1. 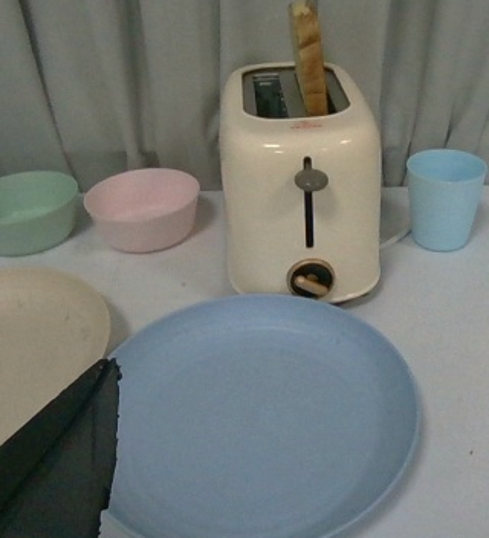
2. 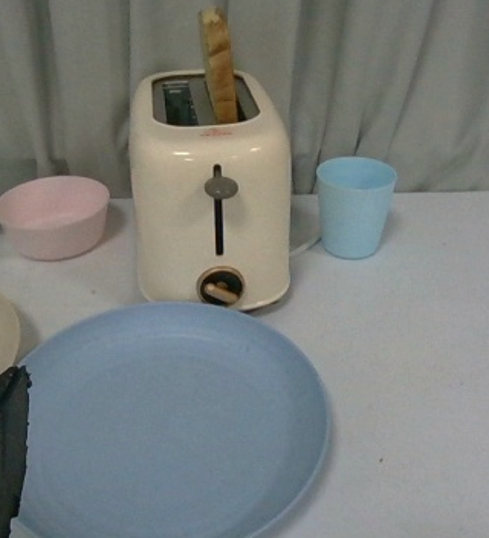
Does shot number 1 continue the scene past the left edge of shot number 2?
yes
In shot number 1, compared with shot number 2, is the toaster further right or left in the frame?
right
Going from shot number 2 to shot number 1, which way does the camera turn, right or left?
left
